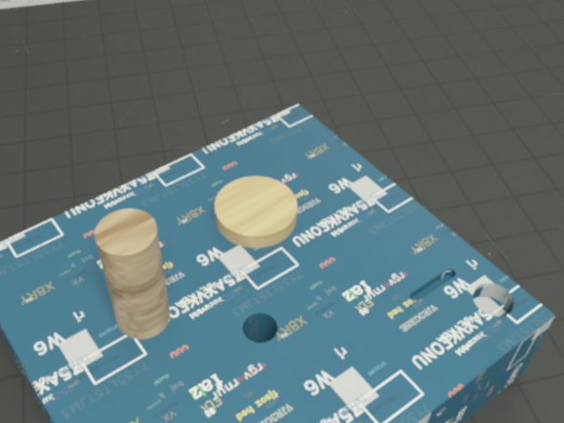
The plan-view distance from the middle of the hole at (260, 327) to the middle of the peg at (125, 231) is 1.6 inches.
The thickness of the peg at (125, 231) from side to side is 0.7 inches.
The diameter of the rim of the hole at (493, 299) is 0.6 inches.
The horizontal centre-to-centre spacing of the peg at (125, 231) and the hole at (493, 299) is 5.0 inches.
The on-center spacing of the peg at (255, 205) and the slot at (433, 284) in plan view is 2.9 inches.
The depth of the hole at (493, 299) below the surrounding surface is 0.3 inches.
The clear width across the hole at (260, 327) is 0.5 inches.
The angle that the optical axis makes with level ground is 47 deg.
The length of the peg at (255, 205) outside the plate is 0.3 inches.
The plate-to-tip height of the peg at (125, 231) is 1.8 inches.
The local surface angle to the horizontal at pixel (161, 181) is 0 deg.
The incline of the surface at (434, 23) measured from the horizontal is 0 deg.
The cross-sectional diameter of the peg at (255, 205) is 1.3 inches.
